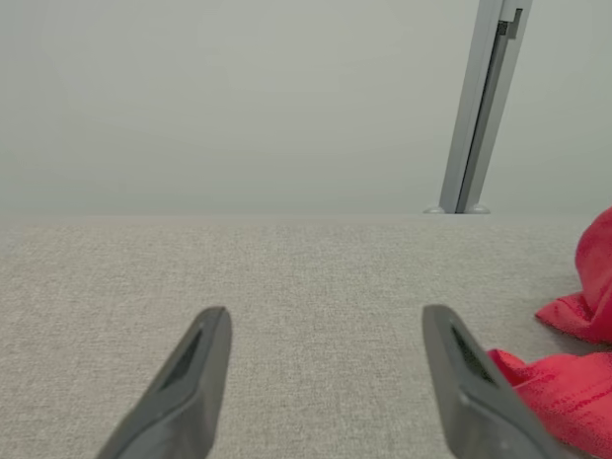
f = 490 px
In this photo, does the spot at pixel <500, 339> lie less than 10 centimetres from the point the shot was taken from?
(A) No
(B) Yes
A
In this photo, does the spot at pixel <532, 138> lie less than 100 centimetres from the point the shot was taken from?
(A) No
(B) Yes
B
In this photo, does the spot at pixel <560, 147> lie less than 32 centimetres from the point the shot was taken from?
(A) Yes
(B) No
B
